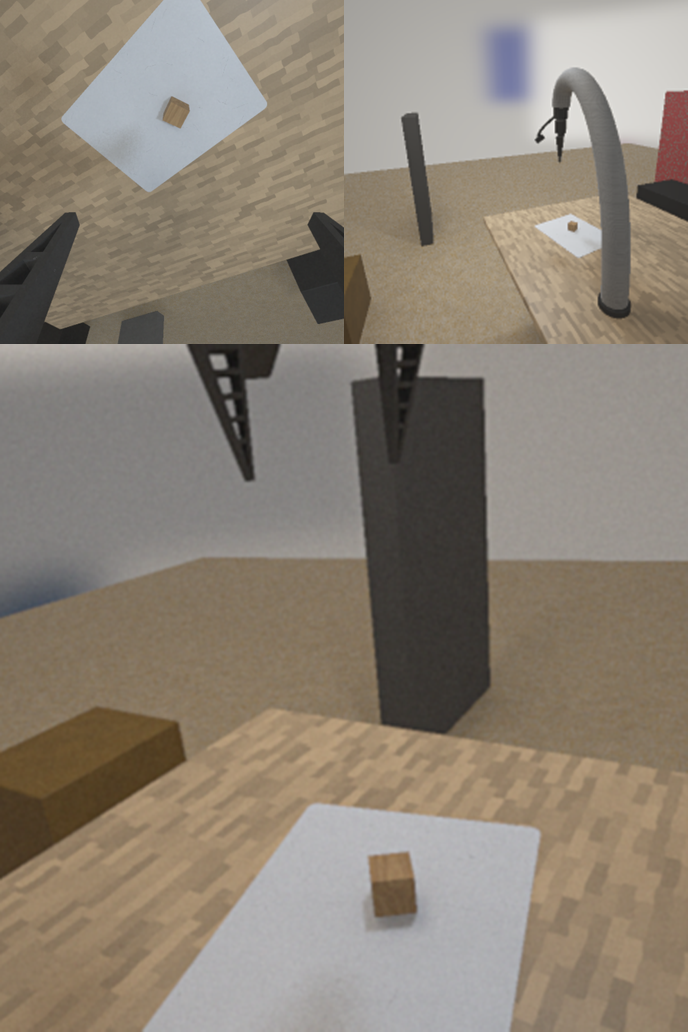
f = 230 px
> Has point x=229, y=289 got more than 1000 millimeters of space between it and the camera? True or false?
True.
> Has the cube near x=176, y=112 got more than 300 millimeters of space between it and the camera? True or false?
True.
> Has point x=227, y=71 got more than 940 millimeters of space between it and the camera? True or false?
False.
> Has point x=314, y=126 got more than 840 millimeters of space between it and the camera? True or false?
False.
> Has point x=78, y=135 got more than 600 millimeters of space between it and the camera? True or false?
False.
